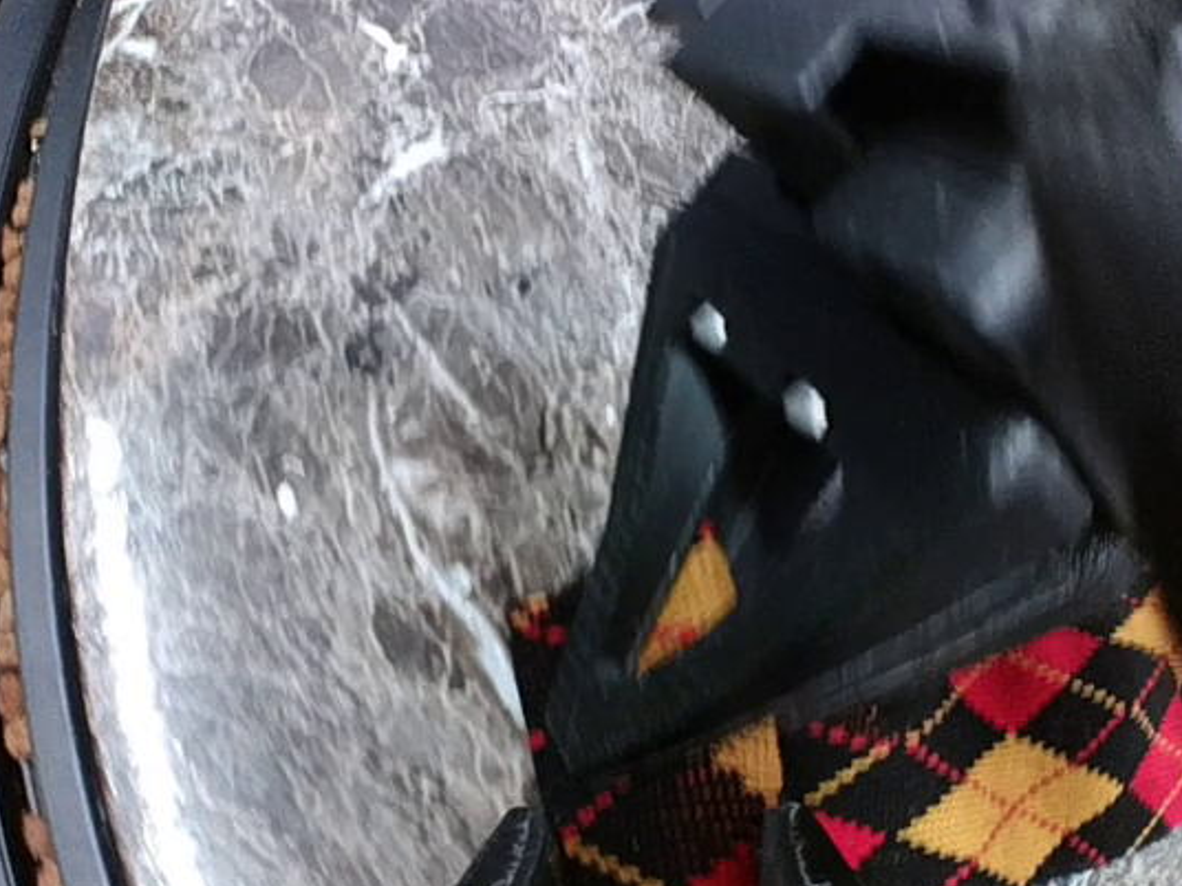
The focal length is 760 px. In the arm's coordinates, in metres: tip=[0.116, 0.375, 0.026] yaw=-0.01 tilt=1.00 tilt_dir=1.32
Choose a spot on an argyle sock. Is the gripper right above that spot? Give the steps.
Argyle sock: pixel (1006, 787)
Where the gripper would land: (645, 840)
Offset right in the image ≈ 0.080 m
Offset up in the image ≈ 0.005 m
Image right, in the arm's axes = (cos(yaw), sin(yaw)) = (cos(-0.01), sin(-0.01)) = (1.000, -0.010)
Image up, in the arm's axes = (-sin(yaw), cos(yaw)) = (0.010, 1.000)
Move = offset right × image right + offset up × image up = 0.080 × (1.000, -0.010) + 0.005 × (0.010, 1.000) = (0.080, 0.004) m
Goal = tip + move = (0.116, 0.375) + (0.080, 0.004) = (0.196, 0.379) m
Distance to move = √(0.080² + 0.004²) = 0.080 m
Lined up (within 0.02 m)? 0.080 ≥ 0.02, so no
